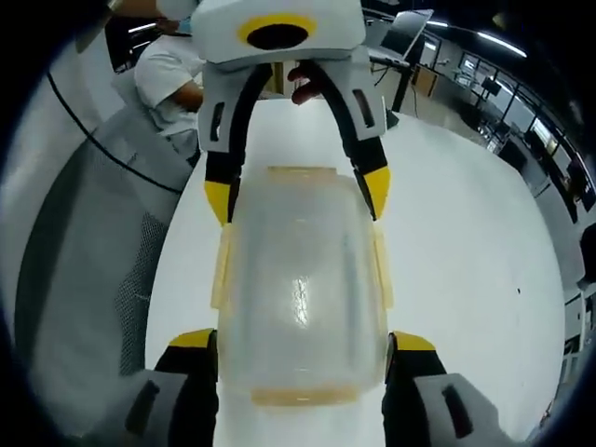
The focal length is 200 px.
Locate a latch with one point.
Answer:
(220, 266)

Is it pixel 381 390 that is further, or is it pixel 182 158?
pixel 182 158

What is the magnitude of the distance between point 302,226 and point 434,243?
185mm

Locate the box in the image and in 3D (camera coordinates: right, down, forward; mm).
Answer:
(299, 289), at (0, 44, 162)

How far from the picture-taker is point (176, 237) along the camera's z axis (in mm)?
216

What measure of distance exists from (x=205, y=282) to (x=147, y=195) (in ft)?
0.533

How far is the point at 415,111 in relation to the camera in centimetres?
200.1

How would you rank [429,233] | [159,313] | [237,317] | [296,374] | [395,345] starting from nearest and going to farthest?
[395,345] < [296,374] < [237,317] < [159,313] < [429,233]

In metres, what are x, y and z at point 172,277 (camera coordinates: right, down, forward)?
(-0.147, 0.047, 0.191)

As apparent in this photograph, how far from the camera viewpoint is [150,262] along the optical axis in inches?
8.40

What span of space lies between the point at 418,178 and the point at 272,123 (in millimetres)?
295

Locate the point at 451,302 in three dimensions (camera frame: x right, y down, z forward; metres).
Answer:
(0.191, 0.081, 0.182)

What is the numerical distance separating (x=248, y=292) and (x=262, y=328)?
3.3 centimetres

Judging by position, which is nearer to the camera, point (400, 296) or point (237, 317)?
point (237, 317)

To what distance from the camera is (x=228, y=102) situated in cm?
9.7

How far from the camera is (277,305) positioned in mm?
155

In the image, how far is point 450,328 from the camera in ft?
0.544

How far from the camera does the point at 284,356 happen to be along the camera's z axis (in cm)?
13.3

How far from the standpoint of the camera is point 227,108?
0.099 meters

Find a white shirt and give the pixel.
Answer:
[168,80]
